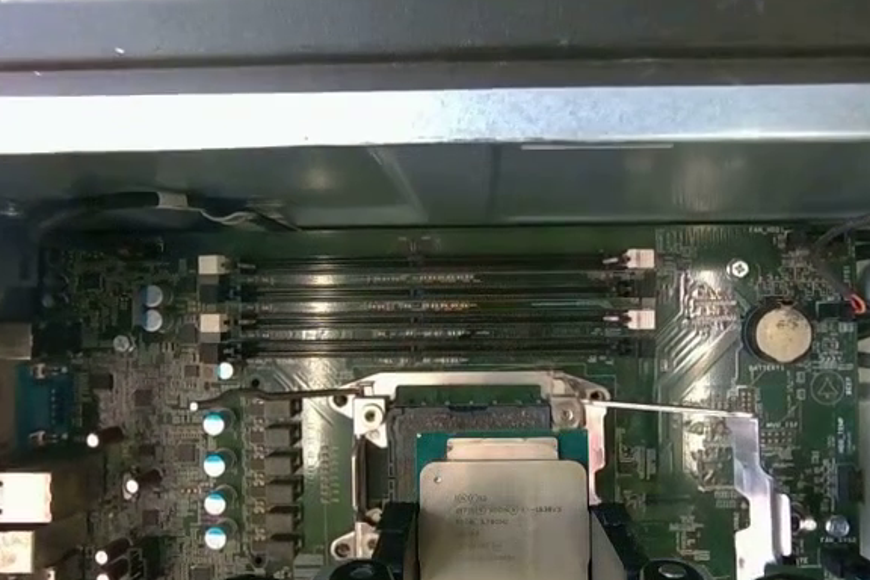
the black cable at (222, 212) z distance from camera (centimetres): 19.6
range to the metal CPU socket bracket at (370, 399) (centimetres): 21.7
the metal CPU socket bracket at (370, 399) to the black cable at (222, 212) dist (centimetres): 8.2
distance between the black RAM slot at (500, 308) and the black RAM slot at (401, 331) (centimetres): 3.7
